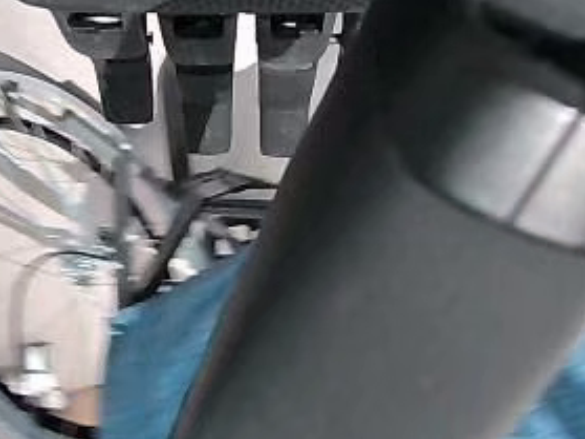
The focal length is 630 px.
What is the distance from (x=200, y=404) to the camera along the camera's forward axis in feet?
0.25

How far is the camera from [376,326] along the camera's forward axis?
0.06 m

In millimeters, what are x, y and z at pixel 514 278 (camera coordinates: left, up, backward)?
(-19, -5, -56)

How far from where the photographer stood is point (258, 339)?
0.216ft

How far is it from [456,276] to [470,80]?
0.02 m

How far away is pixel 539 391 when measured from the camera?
6.4cm

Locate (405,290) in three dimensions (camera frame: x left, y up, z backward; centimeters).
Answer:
(-1.0, -0.6, -5.8)

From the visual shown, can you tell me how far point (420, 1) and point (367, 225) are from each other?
0.063 ft

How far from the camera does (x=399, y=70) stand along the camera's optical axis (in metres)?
0.05

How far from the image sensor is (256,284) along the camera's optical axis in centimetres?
6.6

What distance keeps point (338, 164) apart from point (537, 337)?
0.94 inches

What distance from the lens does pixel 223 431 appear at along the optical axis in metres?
0.07

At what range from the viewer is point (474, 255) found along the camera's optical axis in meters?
0.06

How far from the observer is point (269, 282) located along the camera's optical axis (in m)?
0.07

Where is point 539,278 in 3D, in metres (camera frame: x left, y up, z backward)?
(-0.021, -0.005, -0.056)
